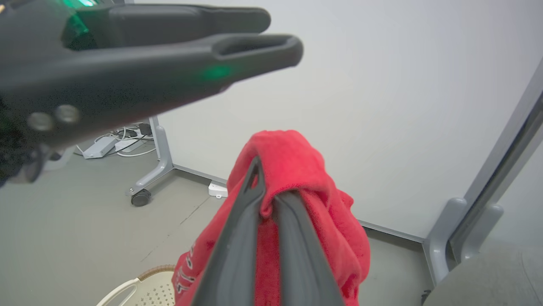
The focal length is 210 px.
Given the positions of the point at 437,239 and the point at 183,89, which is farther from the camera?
the point at 437,239

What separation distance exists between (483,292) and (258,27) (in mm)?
418

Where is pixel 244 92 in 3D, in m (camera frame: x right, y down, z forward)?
(-0.071, -0.167, 0.583)

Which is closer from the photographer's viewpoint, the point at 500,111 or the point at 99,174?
the point at 500,111

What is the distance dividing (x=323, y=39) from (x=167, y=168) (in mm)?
729

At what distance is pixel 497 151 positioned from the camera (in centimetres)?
42.0

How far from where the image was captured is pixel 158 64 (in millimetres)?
60

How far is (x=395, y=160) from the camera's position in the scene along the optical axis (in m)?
0.510

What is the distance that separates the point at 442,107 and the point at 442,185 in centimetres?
19.9

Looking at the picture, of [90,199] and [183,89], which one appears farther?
[90,199]

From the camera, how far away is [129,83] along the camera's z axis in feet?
0.194

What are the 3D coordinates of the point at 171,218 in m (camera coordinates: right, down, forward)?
(-0.340, 0.228, 0.710)

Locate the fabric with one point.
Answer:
(305, 170)

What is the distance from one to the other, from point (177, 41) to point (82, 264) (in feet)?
2.486

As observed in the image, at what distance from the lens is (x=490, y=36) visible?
1.134 feet

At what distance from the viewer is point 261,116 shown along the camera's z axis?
59.7cm

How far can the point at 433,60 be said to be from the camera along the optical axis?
0.395 m

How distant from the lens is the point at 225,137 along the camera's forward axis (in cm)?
68.5
